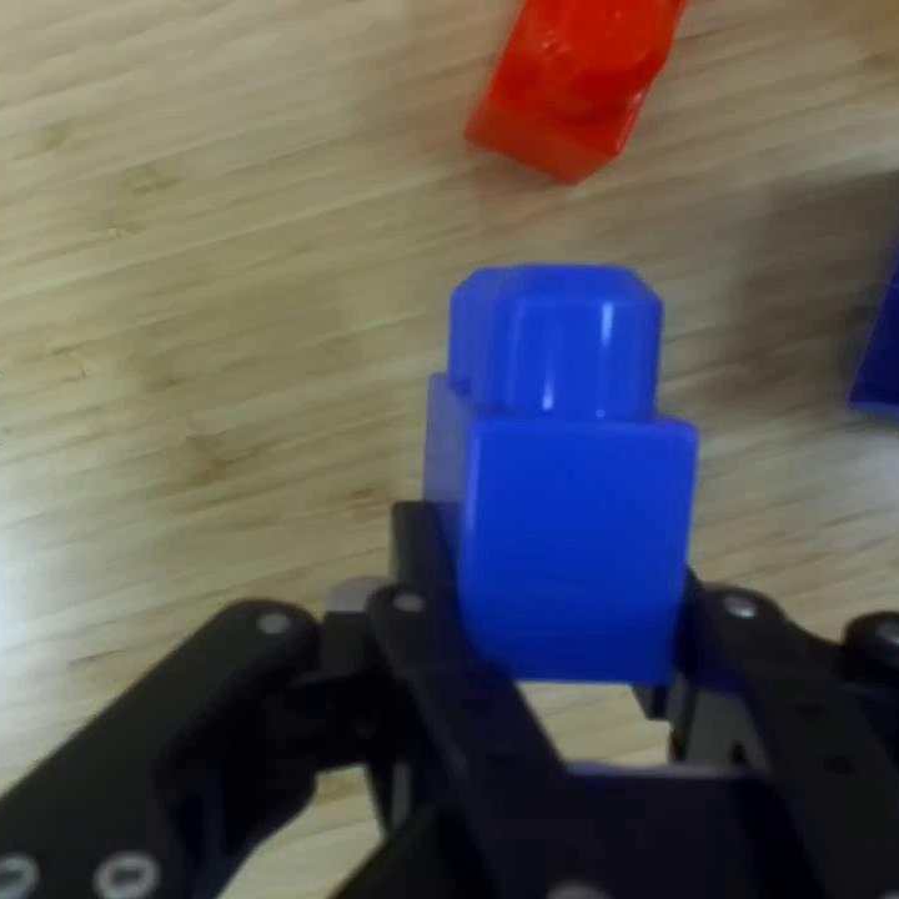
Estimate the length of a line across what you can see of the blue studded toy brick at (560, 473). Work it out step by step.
Real span ≈ 6.2 cm
Edges: (550, 681), (570, 267)
Span in the image = √((570 - 550)² + (681 - 267)²) = 414 px
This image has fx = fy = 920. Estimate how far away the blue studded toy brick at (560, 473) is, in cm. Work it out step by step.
Depth = focal length · real span / span in the image = 920 · 6.2 / 414 = 13.8 cm
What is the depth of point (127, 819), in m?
0.086
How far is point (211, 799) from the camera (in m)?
0.104
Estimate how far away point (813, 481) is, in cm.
23.7
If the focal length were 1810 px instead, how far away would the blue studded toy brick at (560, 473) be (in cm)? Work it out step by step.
Depth = focal length · real span / span in the image = 1810 · 6.2 / 414 = 27.1 cm
